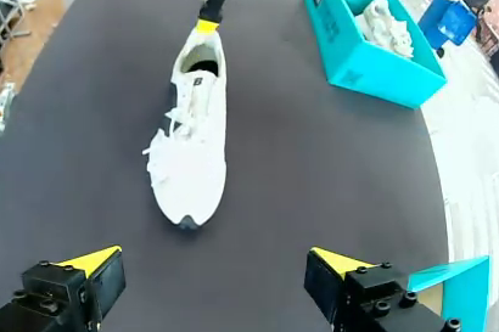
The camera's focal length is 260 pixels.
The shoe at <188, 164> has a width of 92 mm.
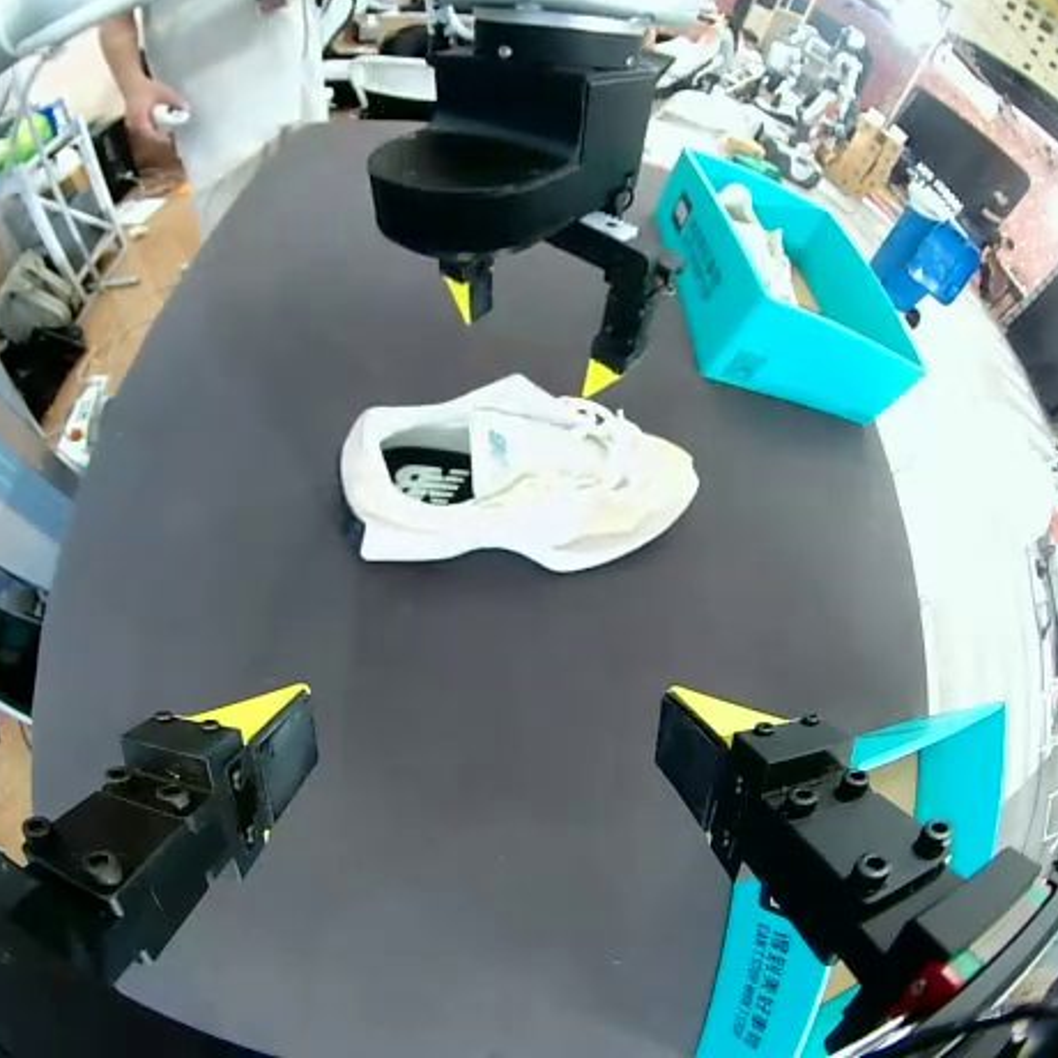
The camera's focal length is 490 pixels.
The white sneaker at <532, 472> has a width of 122 mm.
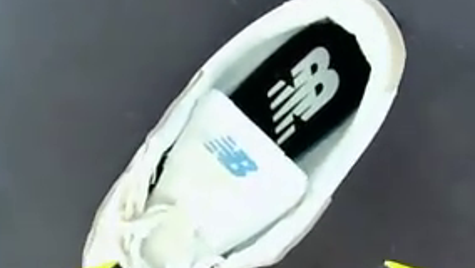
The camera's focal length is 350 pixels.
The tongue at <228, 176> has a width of 56 mm.
